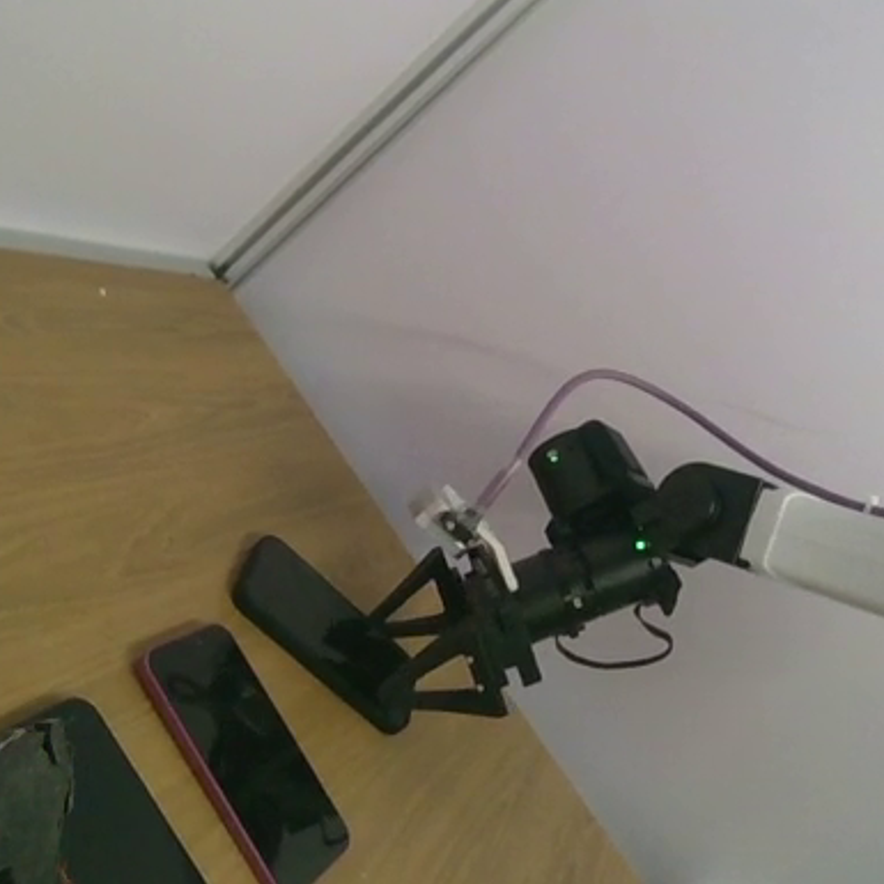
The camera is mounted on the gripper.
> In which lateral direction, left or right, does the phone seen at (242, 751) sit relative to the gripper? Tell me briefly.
Left.
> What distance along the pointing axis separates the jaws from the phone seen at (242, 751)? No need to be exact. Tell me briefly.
Approx. 29 cm.
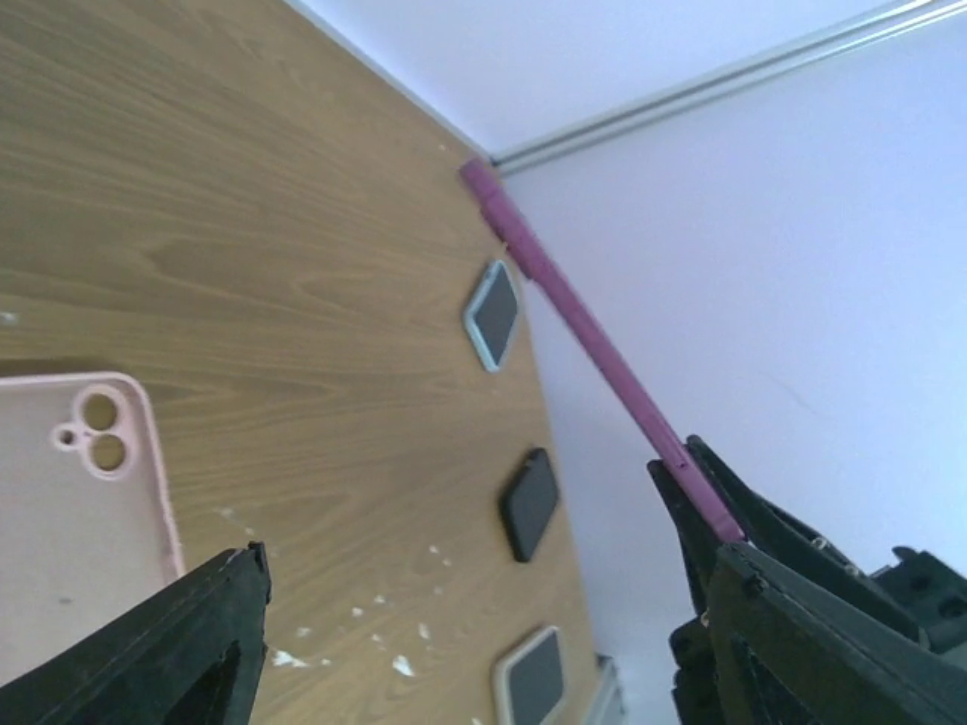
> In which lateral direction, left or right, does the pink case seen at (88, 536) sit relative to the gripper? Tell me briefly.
Left.
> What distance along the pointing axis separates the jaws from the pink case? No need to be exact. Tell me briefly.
Approx. 11 cm.
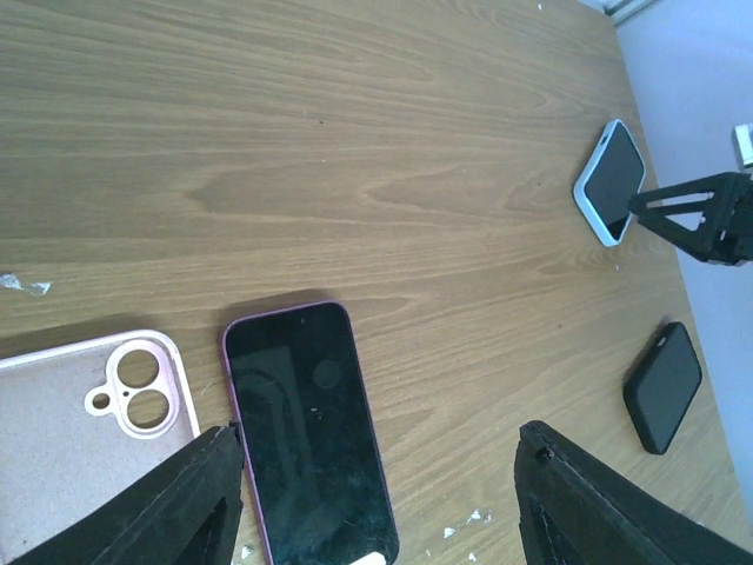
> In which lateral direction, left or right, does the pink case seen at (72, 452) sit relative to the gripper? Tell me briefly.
Left.
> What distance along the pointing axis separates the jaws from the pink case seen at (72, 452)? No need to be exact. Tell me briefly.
Approx. 6 cm.
